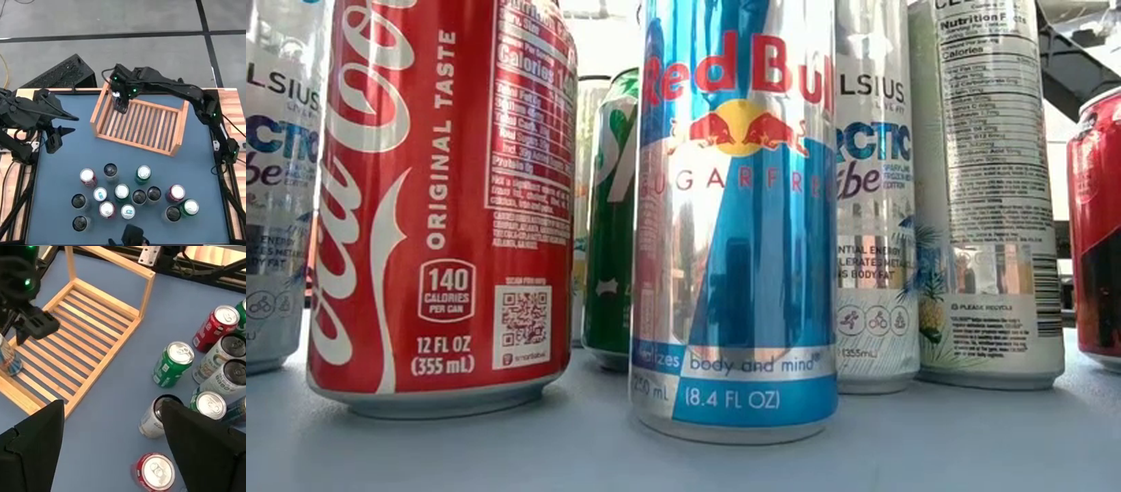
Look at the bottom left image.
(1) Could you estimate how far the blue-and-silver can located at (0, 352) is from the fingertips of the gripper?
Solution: 41.2 centimetres
